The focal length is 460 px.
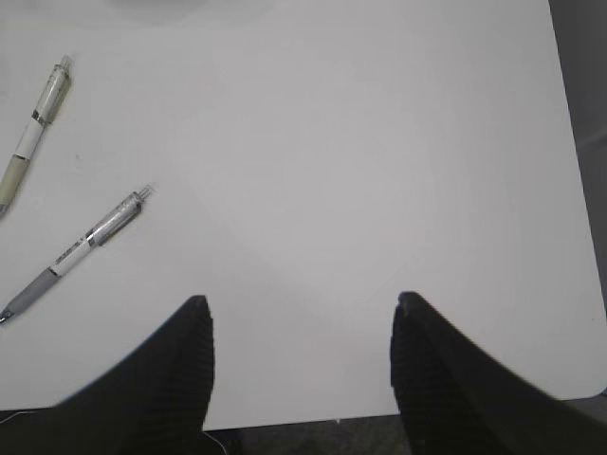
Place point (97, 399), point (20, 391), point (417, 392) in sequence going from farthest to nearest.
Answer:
point (20, 391) → point (417, 392) → point (97, 399)

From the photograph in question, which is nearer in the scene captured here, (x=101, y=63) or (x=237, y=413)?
(x=237, y=413)

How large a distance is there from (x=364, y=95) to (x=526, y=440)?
1.284 feet

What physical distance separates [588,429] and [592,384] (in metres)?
0.409

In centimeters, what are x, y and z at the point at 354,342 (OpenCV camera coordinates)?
(4.0, 10.9, 38.1)

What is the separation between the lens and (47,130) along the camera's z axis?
387mm

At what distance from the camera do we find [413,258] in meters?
0.401

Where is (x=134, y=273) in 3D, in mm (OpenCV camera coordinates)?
(-136, 51, 372)

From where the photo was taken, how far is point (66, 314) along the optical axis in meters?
0.360

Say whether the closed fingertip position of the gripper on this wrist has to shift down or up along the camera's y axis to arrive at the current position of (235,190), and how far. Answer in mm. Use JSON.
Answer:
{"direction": "up", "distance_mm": 42}

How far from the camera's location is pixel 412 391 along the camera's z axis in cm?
10.3

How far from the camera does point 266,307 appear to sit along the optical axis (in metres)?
0.379

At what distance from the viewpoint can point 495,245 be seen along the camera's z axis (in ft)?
1.352

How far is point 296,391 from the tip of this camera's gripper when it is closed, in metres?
0.274

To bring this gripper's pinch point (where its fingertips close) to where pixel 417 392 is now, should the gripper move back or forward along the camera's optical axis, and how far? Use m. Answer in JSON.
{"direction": "back", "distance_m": 0.022}

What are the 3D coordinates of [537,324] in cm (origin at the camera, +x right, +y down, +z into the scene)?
(19.9, 9.9, 40.2)

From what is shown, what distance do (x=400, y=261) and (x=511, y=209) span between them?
11.4 centimetres

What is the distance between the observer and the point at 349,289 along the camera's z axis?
0.389 metres

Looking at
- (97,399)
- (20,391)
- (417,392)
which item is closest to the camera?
(97,399)

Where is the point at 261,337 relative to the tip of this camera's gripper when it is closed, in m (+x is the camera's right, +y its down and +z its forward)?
(-0.034, 0.077, 0.252)

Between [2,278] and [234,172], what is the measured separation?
0.195m

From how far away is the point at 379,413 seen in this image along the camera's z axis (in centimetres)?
37.3

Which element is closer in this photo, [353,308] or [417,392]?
[417,392]

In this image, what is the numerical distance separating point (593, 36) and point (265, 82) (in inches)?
13.67

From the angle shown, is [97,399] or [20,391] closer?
[97,399]

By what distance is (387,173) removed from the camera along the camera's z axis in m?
0.414

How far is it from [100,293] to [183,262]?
67 mm
